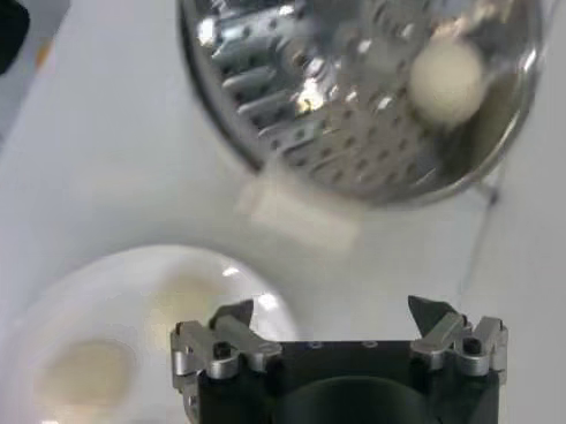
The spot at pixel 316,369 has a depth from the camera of 145 mm.
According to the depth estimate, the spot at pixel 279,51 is 321 mm from the camera.
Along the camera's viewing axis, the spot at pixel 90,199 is 423 mm out.
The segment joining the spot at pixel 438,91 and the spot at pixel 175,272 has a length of 324 mm.
